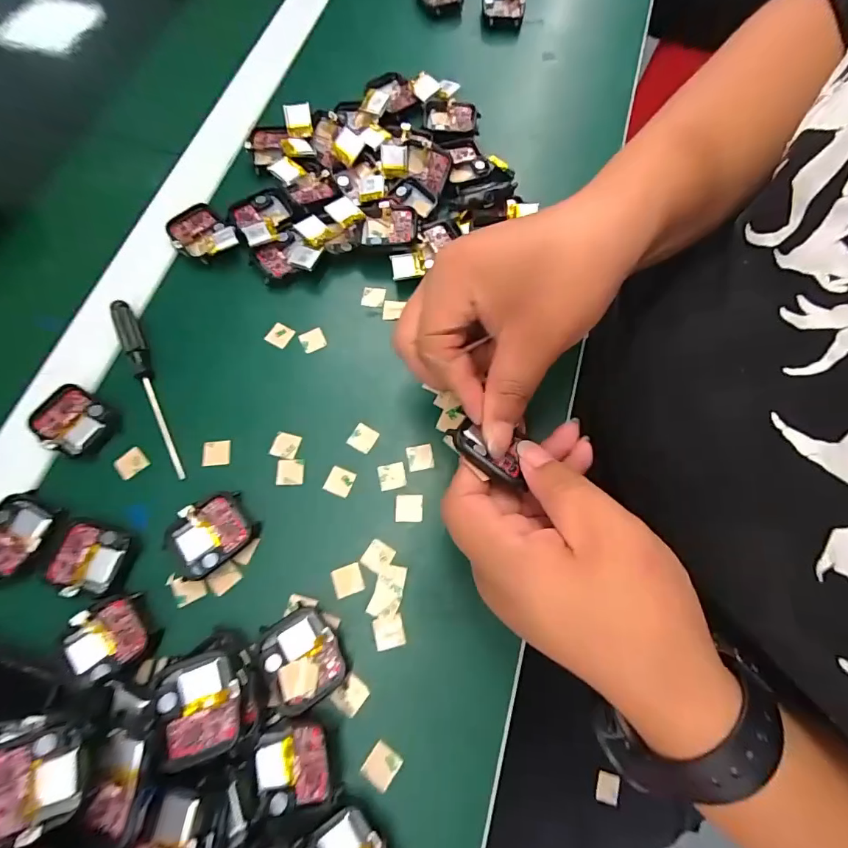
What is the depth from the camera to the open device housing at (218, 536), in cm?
25.4
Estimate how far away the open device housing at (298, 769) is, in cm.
21.6
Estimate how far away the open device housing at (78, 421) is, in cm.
27.6
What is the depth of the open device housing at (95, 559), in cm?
24.7
